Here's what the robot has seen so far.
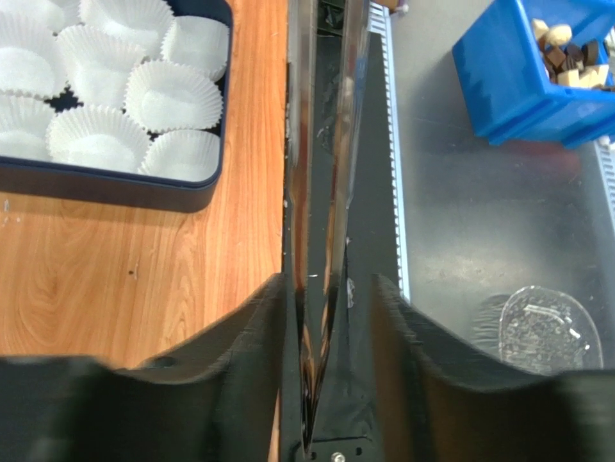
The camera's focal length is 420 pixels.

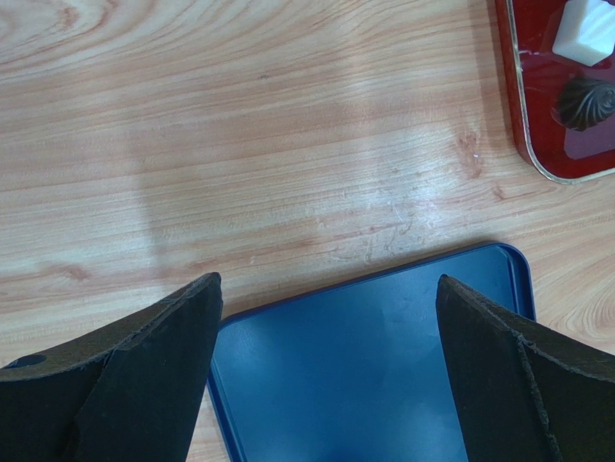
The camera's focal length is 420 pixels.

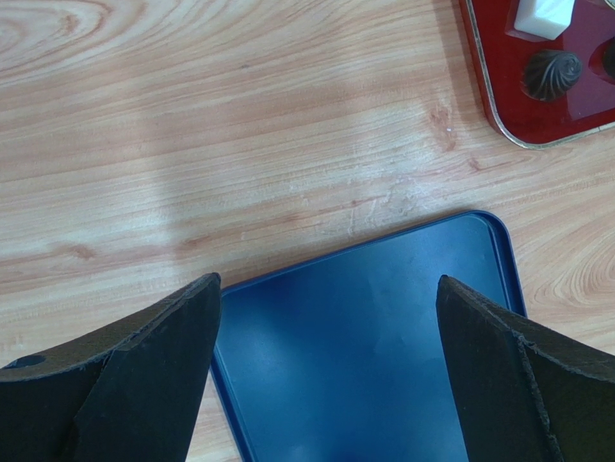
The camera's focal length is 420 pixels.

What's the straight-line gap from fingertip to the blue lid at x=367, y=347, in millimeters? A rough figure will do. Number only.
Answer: 115
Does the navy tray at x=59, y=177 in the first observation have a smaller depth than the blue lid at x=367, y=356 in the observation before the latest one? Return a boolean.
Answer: false
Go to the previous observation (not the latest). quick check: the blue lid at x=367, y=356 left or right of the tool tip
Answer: right
